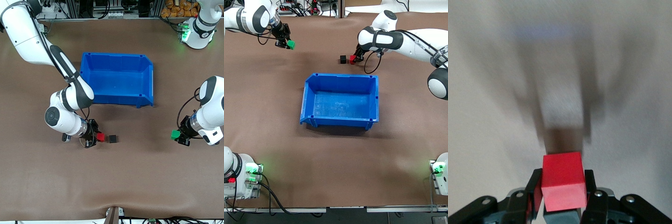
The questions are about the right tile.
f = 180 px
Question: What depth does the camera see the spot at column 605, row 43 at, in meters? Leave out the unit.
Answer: 0.138

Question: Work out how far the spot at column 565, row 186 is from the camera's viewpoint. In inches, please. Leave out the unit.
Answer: 5.5

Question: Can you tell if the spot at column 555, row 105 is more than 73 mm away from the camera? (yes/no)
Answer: yes

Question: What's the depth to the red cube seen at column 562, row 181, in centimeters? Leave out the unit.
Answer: 14.1

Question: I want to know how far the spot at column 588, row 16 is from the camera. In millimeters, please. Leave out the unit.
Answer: 130

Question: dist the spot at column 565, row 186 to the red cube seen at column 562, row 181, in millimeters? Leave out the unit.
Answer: 4

